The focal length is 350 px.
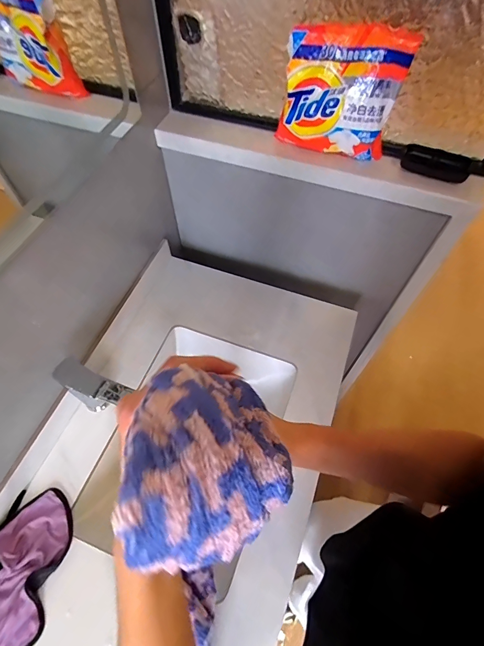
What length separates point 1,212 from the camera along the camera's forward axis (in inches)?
86.00

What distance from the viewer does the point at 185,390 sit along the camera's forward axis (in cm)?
17.0

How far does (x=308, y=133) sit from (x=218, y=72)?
200 millimetres

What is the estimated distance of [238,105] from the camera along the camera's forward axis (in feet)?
2.199

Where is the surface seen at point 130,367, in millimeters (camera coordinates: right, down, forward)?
(-239, 96, 754)

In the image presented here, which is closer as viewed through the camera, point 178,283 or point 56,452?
point 56,452

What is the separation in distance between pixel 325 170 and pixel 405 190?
0.465 feet

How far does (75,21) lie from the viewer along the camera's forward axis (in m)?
0.633

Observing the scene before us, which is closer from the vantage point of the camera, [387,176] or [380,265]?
[387,176]

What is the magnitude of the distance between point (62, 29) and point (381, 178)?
0.640m

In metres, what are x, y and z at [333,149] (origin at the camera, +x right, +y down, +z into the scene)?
(0.163, -0.306, 0.622)

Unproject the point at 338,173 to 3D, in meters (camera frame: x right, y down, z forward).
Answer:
(0.170, -0.264, 0.621)

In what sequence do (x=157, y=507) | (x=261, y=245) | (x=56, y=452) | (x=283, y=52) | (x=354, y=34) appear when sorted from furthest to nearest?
(x=261, y=245), (x=56, y=452), (x=283, y=52), (x=354, y=34), (x=157, y=507)

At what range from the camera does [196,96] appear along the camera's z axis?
681mm

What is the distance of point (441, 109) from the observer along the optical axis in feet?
1.816

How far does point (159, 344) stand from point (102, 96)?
53.1 centimetres

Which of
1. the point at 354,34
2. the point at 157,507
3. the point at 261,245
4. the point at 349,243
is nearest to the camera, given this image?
the point at 157,507

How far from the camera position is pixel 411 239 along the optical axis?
69.2cm

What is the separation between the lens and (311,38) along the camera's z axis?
1.679 feet

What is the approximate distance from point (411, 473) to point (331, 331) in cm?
43.4

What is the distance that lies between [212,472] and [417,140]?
67.2 cm

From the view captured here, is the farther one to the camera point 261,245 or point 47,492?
point 261,245

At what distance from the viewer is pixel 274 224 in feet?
2.558
